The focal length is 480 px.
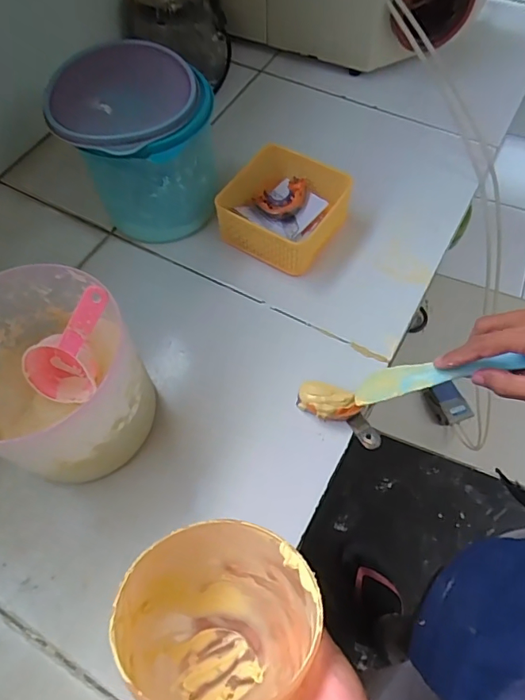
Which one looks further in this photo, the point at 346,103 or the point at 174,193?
the point at 346,103

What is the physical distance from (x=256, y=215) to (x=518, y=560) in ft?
1.540

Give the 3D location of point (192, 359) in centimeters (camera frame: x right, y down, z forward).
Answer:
(-8.2, 1.2, 55.9)

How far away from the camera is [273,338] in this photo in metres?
0.570

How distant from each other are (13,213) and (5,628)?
518 mm

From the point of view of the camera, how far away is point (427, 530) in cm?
121.9

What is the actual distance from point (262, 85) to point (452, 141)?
1.053ft

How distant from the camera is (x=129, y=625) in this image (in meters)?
0.295

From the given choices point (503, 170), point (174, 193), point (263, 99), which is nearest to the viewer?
point (174, 193)

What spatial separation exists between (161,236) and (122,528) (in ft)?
1.168

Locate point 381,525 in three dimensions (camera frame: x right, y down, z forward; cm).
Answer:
(30.2, 44.5, 122.3)

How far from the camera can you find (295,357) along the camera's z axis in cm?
55.8

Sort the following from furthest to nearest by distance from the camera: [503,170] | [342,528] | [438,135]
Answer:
1. [503,170]
2. [342,528]
3. [438,135]

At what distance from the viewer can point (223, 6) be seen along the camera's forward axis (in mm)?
769

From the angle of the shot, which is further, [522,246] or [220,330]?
[522,246]

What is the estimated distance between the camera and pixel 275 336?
57.1cm

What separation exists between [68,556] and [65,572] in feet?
0.045

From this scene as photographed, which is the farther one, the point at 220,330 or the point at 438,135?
the point at 438,135

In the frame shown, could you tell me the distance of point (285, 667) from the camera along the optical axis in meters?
0.304

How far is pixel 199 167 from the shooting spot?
0.567 metres

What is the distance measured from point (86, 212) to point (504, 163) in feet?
5.414

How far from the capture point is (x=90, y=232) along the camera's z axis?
0.647m

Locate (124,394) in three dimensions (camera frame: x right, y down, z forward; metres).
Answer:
(-0.120, 0.039, 0.418)
